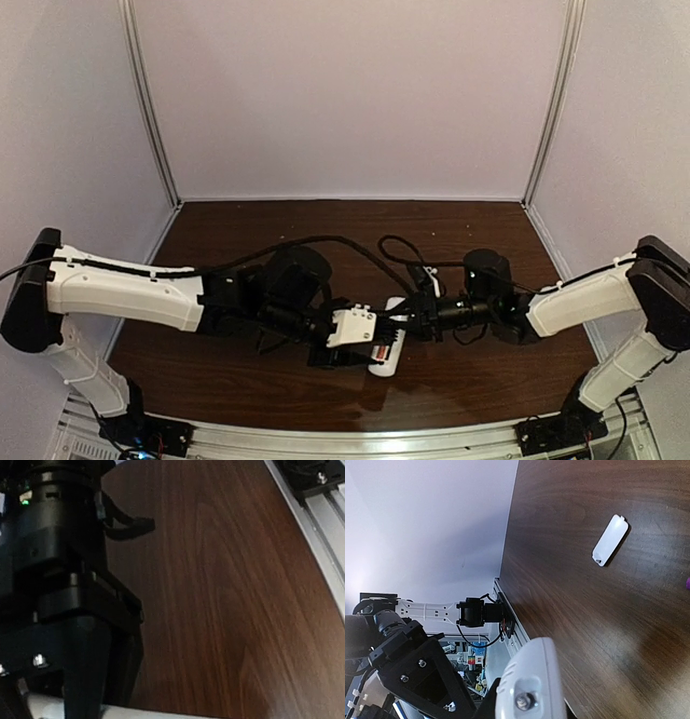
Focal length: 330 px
Give the depth of pixel (68, 536) relative to the camera. Use a full sentence. Pixel (68, 536) has a depth from the camera of 11.2 centimeters.
From this vantage point, how far off is pixel (242, 718)? Use a full sentence. Relative to the camera, pixel (242, 718) sits at a depth of 23.3 centimeters.
Does pixel (71, 505) appear deeper in the image than pixel (40, 554)? (yes/no) yes
Q: distance between pixel (242, 718) and pixel (277, 479)? Use a full sentence. distance from pixel (242, 718) to pixel (277, 479) is roughly 27.1 centimeters
From the camera's viewpoint, is pixel (191, 574) closer in than pixel (31, 697)? (yes/no) no
